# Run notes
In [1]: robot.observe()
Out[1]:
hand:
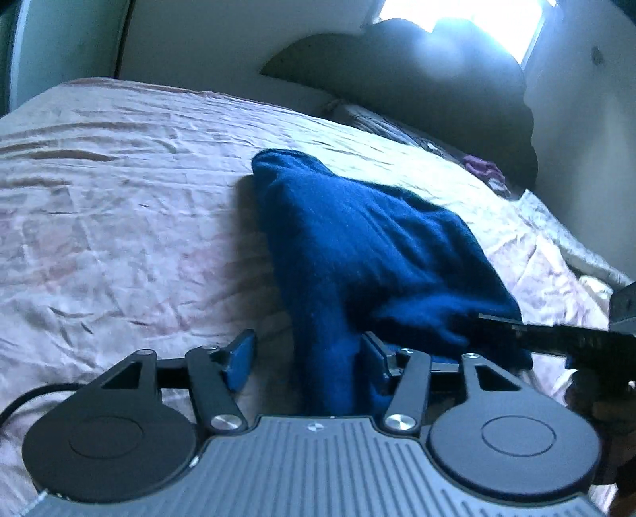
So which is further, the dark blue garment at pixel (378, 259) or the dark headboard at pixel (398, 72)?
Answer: dark headboard
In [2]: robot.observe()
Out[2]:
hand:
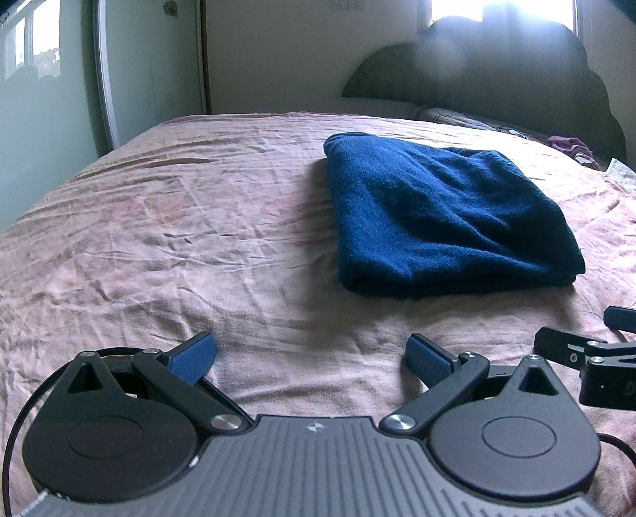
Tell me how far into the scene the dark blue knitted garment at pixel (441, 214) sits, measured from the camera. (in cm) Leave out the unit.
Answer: 20.4
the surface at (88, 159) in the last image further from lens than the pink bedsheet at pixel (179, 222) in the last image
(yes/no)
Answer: Yes
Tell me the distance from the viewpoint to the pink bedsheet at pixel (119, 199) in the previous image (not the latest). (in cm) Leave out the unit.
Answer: 20.7
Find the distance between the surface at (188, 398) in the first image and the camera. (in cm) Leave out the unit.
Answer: 12.3
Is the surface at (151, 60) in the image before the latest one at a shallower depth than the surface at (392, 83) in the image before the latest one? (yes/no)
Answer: Yes
